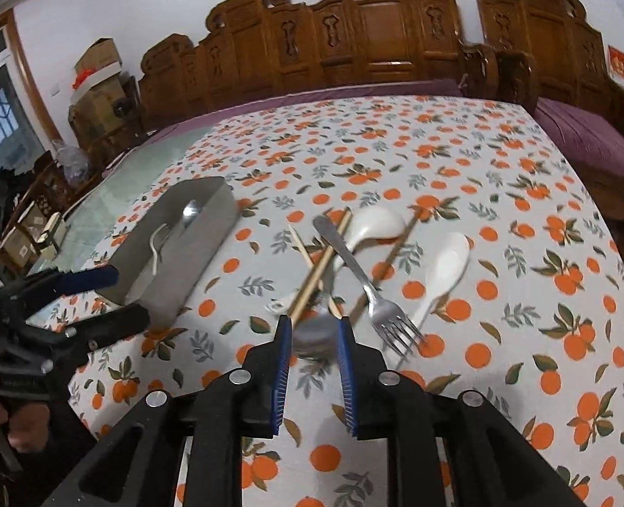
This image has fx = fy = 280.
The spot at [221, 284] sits 28 centimetres from the camera.
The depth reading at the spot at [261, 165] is 45 centimetres.
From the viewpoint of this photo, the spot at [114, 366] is 24 centimetres away.
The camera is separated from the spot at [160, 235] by 36 centimetres.
